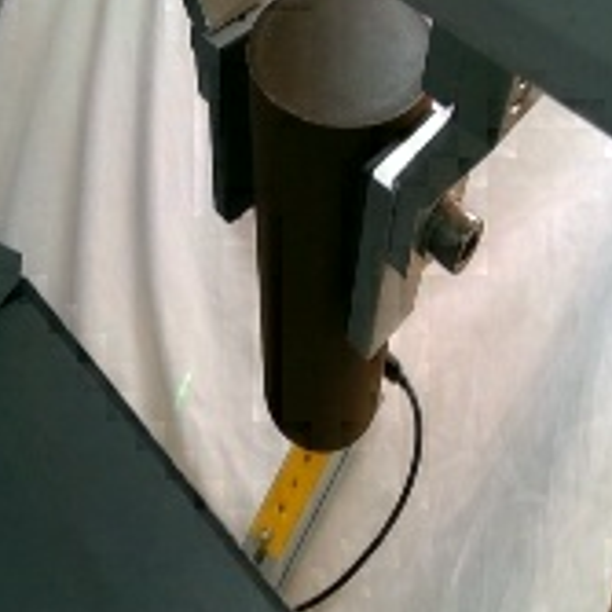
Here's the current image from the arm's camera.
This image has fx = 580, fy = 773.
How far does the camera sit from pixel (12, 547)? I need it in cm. 41.0 cm
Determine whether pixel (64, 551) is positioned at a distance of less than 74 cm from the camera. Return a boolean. True
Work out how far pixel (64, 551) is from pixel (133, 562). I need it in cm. 5.4 cm
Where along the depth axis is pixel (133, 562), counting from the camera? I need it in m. 0.411 m
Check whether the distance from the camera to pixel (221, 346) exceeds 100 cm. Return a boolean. False
